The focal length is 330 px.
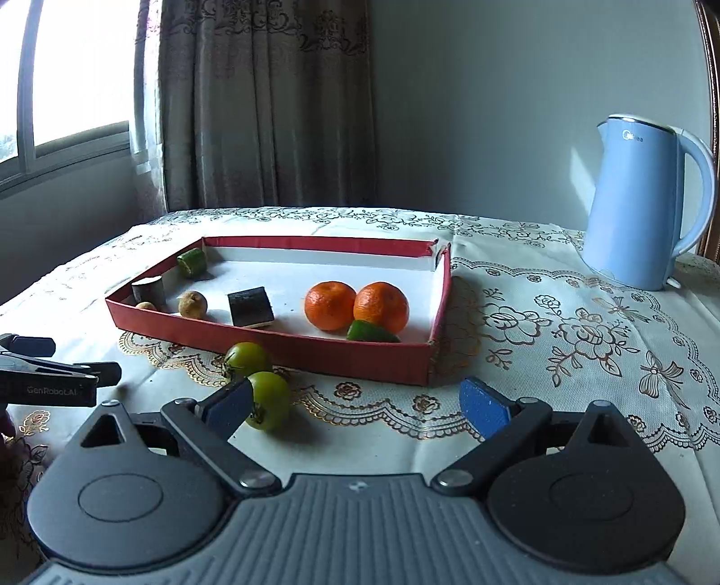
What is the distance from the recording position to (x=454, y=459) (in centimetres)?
16.8

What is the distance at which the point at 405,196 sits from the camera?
129.0 centimetres

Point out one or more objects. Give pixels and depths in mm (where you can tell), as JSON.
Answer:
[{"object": "red tray", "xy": [278, 348], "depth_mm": 230}, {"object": "light blue kettle", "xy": [647, 202]}]

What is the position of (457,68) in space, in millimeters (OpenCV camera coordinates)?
(355, -812, 942)

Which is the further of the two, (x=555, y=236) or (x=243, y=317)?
(x=555, y=236)

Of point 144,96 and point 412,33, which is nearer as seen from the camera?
point 144,96

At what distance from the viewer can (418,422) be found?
0.20m

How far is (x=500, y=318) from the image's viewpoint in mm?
292

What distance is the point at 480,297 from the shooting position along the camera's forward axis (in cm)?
33.0

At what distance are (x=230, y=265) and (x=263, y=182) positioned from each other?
2.154 feet

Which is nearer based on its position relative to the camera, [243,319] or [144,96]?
[243,319]

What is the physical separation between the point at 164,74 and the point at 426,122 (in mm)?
904

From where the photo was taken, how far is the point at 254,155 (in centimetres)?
92.2

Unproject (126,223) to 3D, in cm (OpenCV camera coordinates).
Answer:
(-70.6, -23.3, 83.9)

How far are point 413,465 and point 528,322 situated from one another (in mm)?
186

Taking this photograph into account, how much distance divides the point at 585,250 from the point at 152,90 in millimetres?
1039

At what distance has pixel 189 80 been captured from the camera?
0.68 metres

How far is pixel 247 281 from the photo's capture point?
373 millimetres
